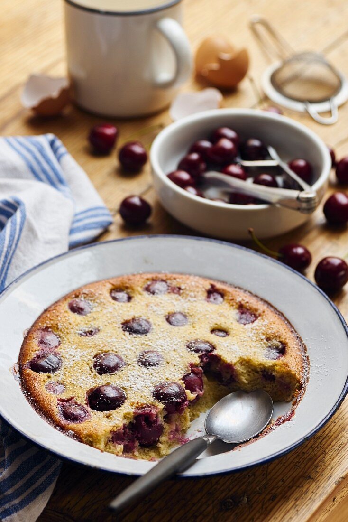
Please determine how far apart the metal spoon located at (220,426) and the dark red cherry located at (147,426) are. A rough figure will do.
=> 42mm.
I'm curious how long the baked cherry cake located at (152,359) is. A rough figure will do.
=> 169mm.
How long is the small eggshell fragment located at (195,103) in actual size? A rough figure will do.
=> 48mm.
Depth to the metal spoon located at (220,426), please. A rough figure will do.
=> 579mm.
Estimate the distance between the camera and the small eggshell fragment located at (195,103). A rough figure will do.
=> 875mm.
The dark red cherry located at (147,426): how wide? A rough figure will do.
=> 22mm.
